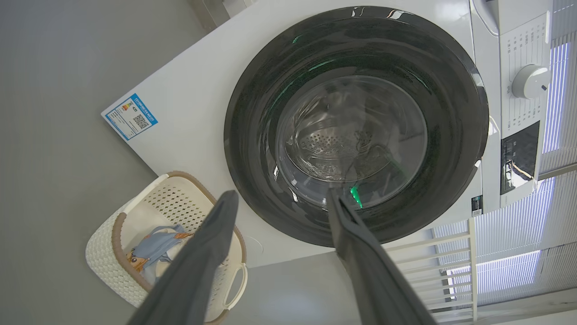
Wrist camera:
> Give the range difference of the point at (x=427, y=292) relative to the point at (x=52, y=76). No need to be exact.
around 163 cm
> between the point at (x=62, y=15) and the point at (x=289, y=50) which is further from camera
the point at (x=62, y=15)
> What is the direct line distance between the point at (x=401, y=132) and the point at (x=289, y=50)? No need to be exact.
around 27 cm
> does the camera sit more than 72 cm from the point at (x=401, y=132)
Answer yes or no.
no
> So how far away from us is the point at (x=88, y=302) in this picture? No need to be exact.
around 35 cm
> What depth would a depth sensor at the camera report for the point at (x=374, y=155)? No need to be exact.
around 48 cm
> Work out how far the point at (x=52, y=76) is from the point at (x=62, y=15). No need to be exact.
around 17 cm
